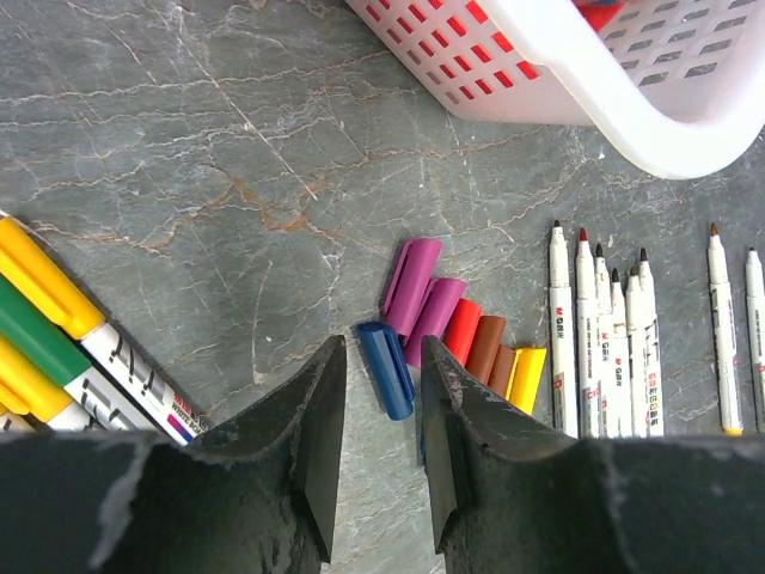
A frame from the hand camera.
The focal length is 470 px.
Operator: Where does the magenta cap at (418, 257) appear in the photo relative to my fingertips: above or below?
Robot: above
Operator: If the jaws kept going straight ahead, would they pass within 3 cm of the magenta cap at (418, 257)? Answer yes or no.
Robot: yes
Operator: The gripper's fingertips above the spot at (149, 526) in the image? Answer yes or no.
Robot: yes
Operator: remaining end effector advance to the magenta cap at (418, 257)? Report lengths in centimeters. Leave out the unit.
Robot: 5.0
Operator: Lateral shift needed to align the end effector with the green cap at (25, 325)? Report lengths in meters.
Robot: left by 0.105
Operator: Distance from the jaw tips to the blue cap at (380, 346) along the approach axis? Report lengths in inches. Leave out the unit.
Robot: 0.7
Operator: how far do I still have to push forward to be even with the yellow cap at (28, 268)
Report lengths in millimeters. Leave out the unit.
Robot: 12
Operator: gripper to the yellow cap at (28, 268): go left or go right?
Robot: left
